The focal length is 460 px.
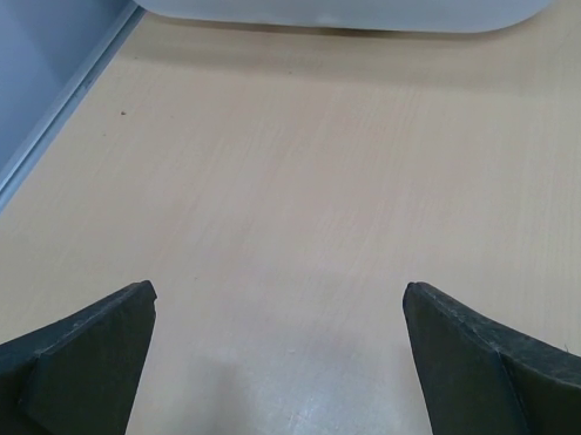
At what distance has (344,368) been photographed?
7.35 inches

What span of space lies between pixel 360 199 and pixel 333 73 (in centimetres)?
9.1

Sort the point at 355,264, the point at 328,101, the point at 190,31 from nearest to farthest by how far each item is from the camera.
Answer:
the point at 355,264 → the point at 328,101 → the point at 190,31

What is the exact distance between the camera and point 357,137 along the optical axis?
0.25 metres

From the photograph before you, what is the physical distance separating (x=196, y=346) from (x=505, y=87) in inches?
8.27

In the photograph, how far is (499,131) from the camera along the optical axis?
0.24 meters

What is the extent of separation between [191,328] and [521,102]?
0.20 m

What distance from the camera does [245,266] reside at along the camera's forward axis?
0.718 feet

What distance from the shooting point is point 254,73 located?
28.7 cm

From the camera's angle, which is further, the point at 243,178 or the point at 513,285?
the point at 243,178

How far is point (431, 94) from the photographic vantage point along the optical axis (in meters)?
0.26

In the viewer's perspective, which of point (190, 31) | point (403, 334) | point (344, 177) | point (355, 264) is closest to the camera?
point (403, 334)

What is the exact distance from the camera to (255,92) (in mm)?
279

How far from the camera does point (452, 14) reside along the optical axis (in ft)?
0.85

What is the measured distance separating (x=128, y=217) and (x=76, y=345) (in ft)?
0.51

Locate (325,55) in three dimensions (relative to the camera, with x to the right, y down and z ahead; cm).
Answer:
(2.2, -9.9, 28.5)

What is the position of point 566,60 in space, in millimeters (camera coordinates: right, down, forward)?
(153, -87, 254)

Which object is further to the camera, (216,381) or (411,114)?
(411,114)

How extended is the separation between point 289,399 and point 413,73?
191 millimetres

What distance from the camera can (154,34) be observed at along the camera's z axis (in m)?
0.32

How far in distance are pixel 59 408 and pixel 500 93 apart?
0.25 m

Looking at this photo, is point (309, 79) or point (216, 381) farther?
point (309, 79)

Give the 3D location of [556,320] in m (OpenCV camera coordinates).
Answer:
(0.109, 0.042, 0.183)
